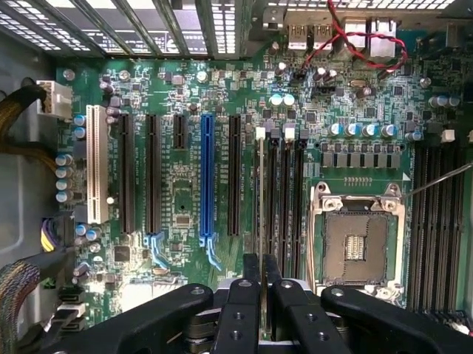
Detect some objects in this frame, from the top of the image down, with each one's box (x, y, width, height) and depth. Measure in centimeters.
1. green motherboard: [56, 33, 416, 292], 21.3 cm
2. black cable bundle: [0, 85, 55, 86], 15.5 cm

